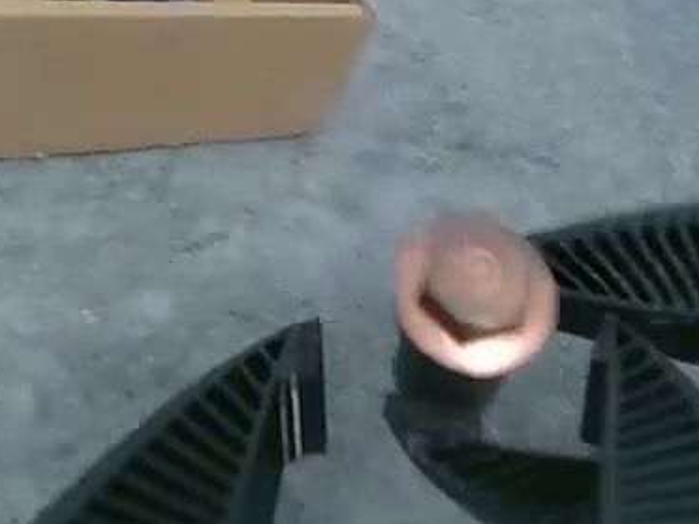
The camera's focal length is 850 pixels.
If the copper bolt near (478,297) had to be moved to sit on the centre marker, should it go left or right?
left

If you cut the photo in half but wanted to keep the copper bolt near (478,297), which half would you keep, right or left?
right

